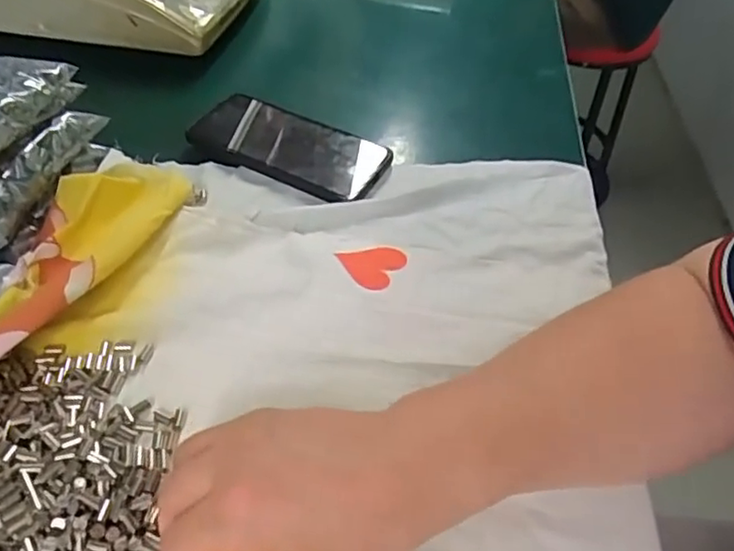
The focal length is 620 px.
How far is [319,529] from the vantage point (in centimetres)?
23.9

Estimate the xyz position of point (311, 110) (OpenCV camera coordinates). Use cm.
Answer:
(-5.0, -14.7, 54.0)

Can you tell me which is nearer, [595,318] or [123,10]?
[595,318]

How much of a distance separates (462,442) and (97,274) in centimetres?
22.7

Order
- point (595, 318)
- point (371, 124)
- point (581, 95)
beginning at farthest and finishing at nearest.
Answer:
point (581, 95) > point (371, 124) > point (595, 318)

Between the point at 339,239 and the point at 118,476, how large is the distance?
0.212 metres

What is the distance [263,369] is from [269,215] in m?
0.123

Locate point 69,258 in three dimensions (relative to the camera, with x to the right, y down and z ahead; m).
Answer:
(-0.198, -0.010, 0.393)

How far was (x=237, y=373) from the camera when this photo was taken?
35.9cm

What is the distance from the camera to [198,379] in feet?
1.159

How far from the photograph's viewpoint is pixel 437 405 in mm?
281

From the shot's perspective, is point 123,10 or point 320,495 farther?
point 123,10

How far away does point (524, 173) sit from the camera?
0.513 meters

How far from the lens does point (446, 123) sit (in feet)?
1.897

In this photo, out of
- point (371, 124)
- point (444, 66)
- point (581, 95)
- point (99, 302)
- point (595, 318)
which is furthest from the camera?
point (581, 95)

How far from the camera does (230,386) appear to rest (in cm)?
35.4

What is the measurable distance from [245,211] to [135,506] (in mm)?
215

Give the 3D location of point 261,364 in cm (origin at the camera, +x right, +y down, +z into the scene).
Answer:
(-6.2, 5.2, 36.4)

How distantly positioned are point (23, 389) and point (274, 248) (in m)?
0.179

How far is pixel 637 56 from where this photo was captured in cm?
140.0

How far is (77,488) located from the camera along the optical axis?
0.292 metres

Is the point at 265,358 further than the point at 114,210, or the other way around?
the point at 114,210

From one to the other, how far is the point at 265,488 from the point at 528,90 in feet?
1.644
